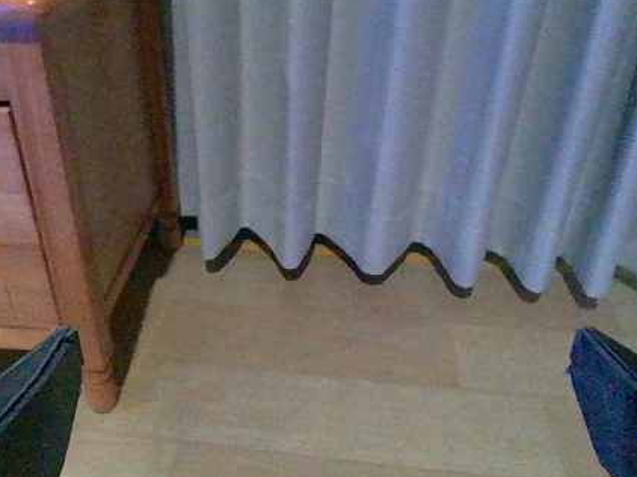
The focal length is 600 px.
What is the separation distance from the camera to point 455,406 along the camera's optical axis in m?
0.77

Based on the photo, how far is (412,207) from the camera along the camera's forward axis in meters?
0.91

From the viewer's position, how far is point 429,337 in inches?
34.39

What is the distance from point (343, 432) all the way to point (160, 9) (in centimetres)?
59.5

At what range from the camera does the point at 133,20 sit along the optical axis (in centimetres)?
72.1

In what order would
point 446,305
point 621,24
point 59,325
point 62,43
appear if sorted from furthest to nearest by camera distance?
point 446,305 → point 621,24 → point 59,325 → point 62,43

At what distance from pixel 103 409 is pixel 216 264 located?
0.33 meters

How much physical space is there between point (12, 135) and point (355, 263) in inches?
24.11

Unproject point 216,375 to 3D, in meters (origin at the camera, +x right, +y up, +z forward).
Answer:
(-0.136, -0.181, 0.797)

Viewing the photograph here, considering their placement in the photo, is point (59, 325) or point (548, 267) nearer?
point (59, 325)

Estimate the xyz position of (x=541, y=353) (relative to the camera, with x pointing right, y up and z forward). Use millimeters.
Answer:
(305, -158, 857)

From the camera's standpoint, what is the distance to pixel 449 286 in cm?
96.9

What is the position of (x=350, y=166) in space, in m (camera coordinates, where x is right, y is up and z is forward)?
(0.047, 0.107, 0.899)

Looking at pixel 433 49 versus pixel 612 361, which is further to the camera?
pixel 433 49

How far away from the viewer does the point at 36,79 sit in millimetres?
467

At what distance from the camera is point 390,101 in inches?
31.42

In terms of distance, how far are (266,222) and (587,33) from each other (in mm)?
517

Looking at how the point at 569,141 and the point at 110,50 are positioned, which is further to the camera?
the point at 569,141

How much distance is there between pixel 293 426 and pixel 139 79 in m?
0.48

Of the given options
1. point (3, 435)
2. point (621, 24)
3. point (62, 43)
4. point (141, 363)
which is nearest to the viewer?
point (3, 435)

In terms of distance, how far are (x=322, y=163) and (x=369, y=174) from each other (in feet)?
0.23

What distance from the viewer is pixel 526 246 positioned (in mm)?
911

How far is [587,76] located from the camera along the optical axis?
29.41 inches
